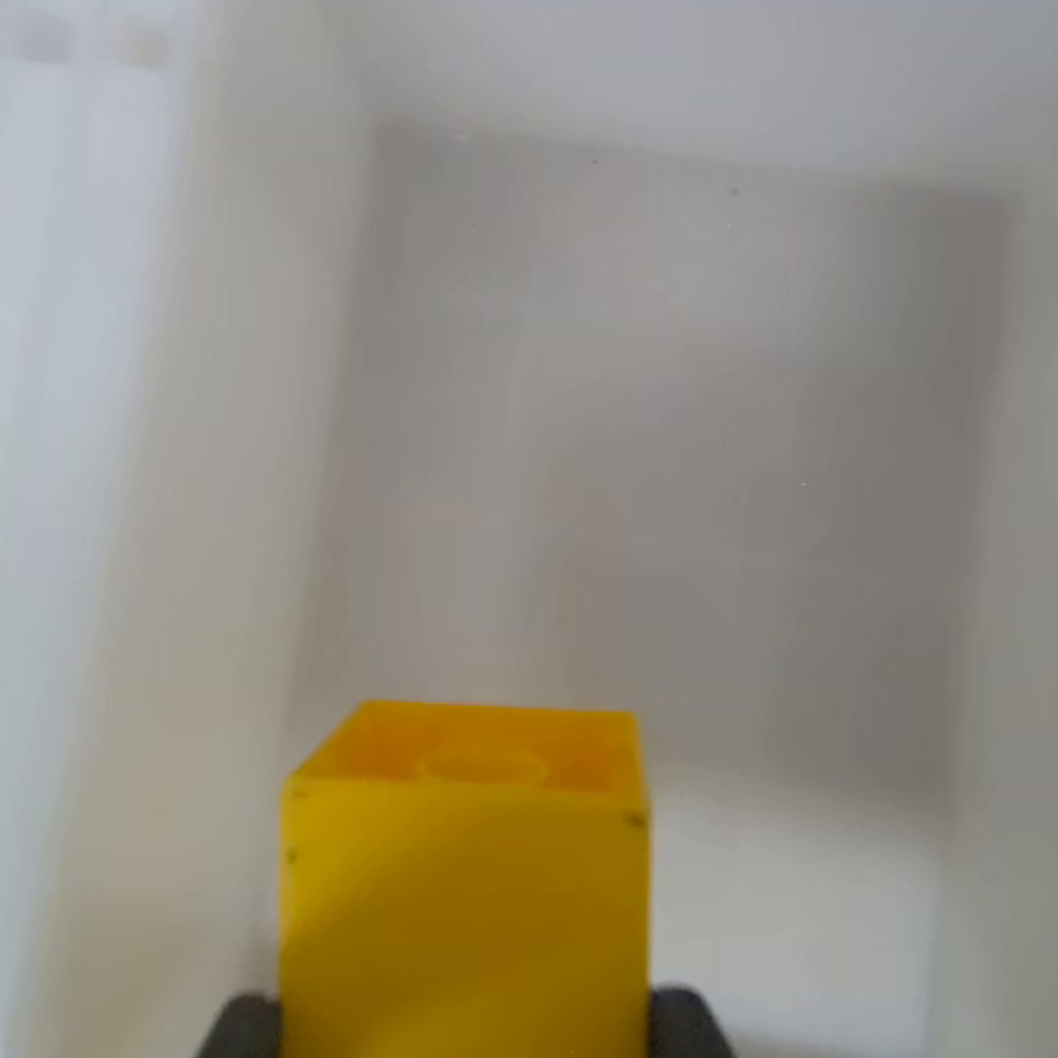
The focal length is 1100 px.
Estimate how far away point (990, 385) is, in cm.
16.5
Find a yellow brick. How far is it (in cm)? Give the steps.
Location: (463, 817)
Edge pixels: (283, 1002), (647, 1006)
Size in the image = sqrt((647 - 283)**2 + (1006 - 1002)**2) = 364 px
Physical size ~ 2.9 cm
Distance = focal length * physical size / size in the image = 1100 * 2.9 / 364 = 8.8 cm
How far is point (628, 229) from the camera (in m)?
0.172
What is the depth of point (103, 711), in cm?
10.4
